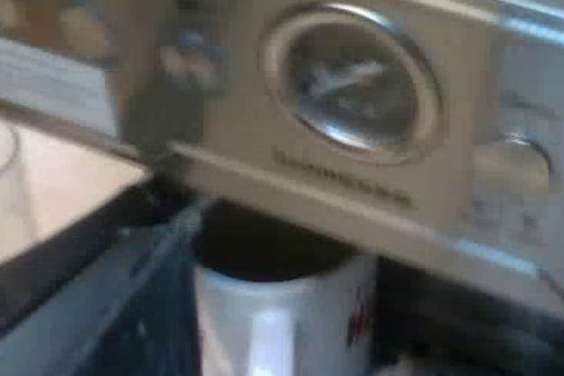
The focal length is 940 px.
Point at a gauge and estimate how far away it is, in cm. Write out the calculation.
Pixel: (341, 68)
Edge pixels: (283, 20), (428, 144)
Apparent span = √((428 - 283)² + (144 - 20)²) = 191 px
Actual span ≈ 4.6 cm
Depth = focal length × actual span / apparent span = 940 × 4.6 / 191 = 22.6 cm
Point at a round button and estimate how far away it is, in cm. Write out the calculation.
Pixel: (512, 162)
Edge pixels: (473, 165), (550, 165)
Apparent span = 550 - 473 = 77 px
Actual span ≈ 1.9 cm
Depth = focal length × actual span / apparent span = 940 × 1.9 / 77 = 23.2 cm
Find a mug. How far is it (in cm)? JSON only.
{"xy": [282, 292], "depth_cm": 34.6}
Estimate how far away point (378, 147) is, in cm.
23.6
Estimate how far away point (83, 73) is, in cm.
26.0
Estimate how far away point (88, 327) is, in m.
0.089
